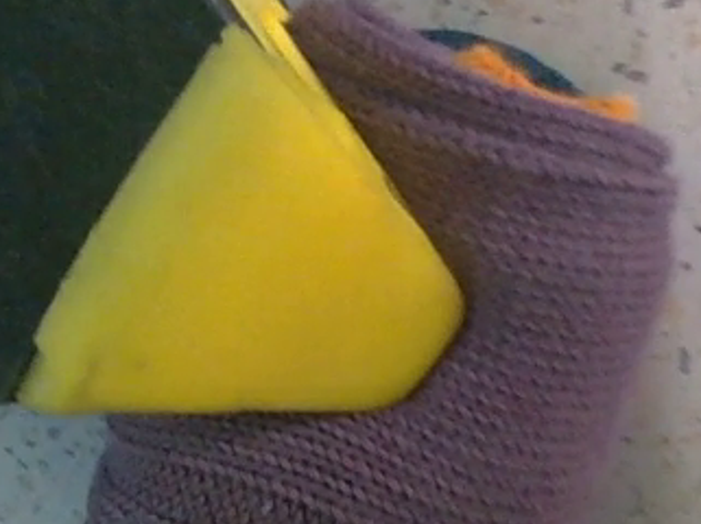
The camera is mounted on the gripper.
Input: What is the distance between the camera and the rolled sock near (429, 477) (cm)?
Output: 8.5 cm.
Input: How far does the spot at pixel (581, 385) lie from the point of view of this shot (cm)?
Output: That's 8.6 cm.
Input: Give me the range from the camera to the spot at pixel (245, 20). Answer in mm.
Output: About 66 mm from the camera.
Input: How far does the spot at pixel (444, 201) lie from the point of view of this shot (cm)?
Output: The depth is 8.0 cm.
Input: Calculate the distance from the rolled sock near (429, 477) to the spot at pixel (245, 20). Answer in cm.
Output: That's roughly 4.7 cm.
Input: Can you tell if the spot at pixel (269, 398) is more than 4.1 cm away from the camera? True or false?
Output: true
